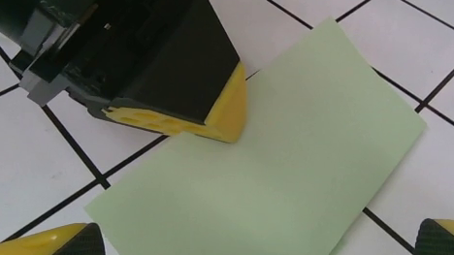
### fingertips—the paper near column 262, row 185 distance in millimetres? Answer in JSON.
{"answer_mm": 105}

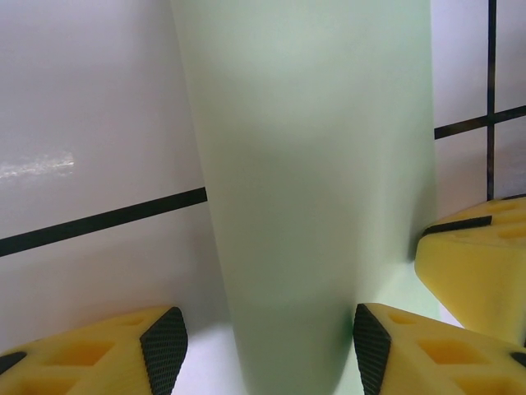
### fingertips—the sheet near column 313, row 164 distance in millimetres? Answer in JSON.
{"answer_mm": 46}

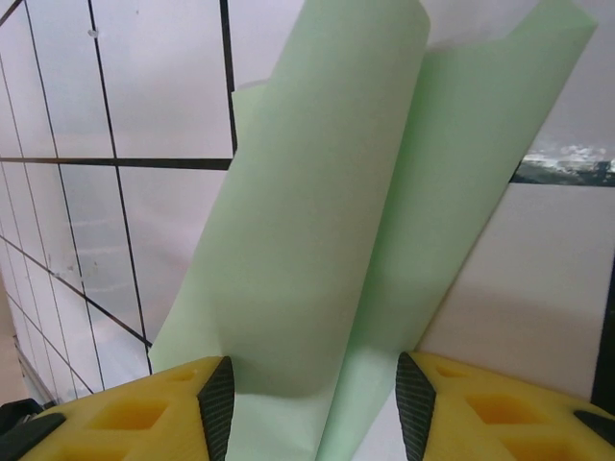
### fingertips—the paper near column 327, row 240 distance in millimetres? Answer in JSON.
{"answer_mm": 34}

